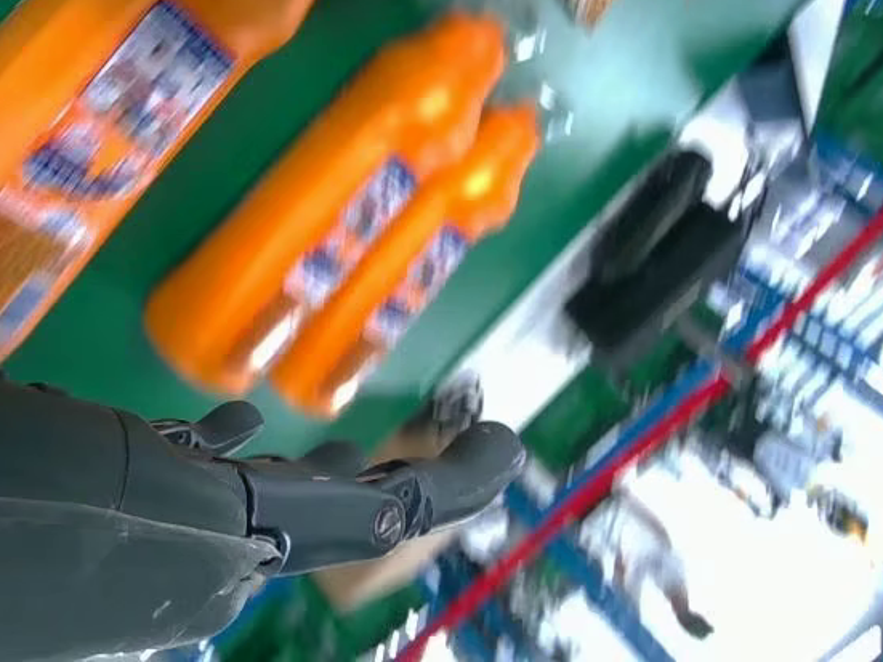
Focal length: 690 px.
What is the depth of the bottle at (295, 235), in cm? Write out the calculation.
Actual size ≈ 27.8 cm
Opposite edges: (175, 368), (491, 20)
Apparent size = √((491 − 175)² + (368 − 20)²) = 470 px
Distance = focal length × actual size ÷ apparent size = 690 × 27.8 ÷ 470 = 40.8 cm
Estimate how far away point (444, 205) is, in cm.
48.2
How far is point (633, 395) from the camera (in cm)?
250.4
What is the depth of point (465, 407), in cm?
92.9
